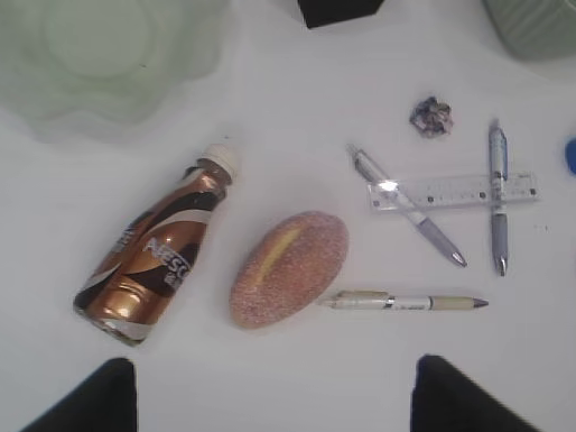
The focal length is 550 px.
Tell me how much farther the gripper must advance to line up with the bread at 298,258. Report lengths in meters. ~0.268 m
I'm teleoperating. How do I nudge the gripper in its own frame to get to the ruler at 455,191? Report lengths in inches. Right by 6.5 in, down by 2.1 in, forward by 14.9 in
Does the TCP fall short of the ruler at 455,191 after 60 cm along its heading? No
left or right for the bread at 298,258 Right
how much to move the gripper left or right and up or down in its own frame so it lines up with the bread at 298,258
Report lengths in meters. Right by 0.020 m, down by 0.075 m
